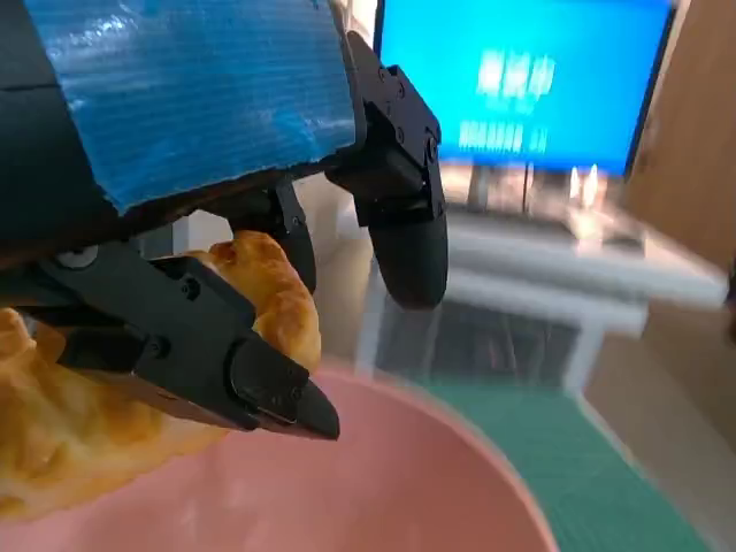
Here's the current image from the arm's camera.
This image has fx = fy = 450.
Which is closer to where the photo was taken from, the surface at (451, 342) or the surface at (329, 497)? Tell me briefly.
The surface at (329, 497), by the look of it.
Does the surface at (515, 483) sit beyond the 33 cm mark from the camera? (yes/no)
No
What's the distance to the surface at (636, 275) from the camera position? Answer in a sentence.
The camera is 82.2 cm from the surface at (636, 275).
